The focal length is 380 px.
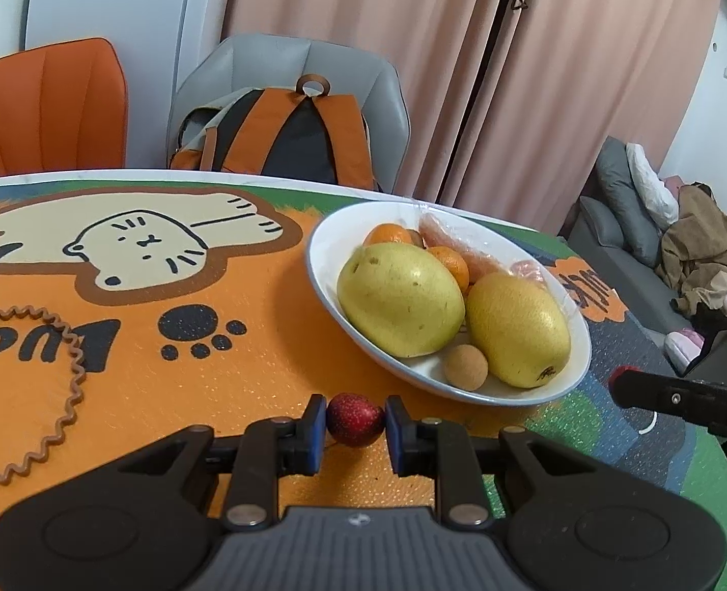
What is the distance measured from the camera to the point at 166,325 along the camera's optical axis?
205 millimetres

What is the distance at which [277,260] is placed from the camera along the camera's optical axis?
0.282m

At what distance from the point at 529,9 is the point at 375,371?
1.634 metres

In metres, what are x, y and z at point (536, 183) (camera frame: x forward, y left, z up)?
(1.693, -0.863, 0.566)

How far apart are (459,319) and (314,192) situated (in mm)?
249

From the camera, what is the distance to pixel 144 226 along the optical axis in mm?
277

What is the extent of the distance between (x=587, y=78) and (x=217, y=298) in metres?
1.900

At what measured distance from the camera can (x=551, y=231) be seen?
6.360 feet

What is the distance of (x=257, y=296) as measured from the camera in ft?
0.802

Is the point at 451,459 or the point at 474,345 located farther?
the point at 474,345

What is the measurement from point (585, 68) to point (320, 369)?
1.873m

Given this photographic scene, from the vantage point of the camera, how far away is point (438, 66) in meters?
1.269

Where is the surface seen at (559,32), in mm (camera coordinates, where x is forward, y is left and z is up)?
(1167, -842, 1141)

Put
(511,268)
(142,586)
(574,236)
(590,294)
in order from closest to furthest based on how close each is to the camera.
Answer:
(142,586) → (511,268) → (590,294) → (574,236)

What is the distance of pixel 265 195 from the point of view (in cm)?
36.5

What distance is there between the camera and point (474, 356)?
7.98 inches

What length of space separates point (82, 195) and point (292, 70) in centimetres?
55.3

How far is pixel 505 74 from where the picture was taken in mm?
1297

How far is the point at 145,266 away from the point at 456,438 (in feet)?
0.786

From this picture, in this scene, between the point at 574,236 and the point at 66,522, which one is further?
the point at 574,236

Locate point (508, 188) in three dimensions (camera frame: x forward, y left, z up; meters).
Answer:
(1.674, -0.696, 0.520)

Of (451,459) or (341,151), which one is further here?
(341,151)

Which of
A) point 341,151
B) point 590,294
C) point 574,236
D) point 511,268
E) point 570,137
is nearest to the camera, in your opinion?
point 511,268
